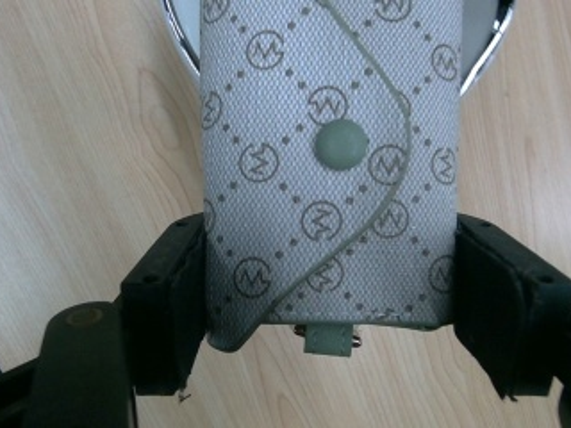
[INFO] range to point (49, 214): 20.7 cm.
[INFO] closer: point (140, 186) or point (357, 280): Point (357, 280).
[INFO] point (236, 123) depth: 8.1 cm.
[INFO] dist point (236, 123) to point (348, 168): 2.5 cm.
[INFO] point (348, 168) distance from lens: 8.0 cm.
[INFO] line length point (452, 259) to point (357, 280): 2.2 cm.
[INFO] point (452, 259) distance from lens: 8.5 cm.
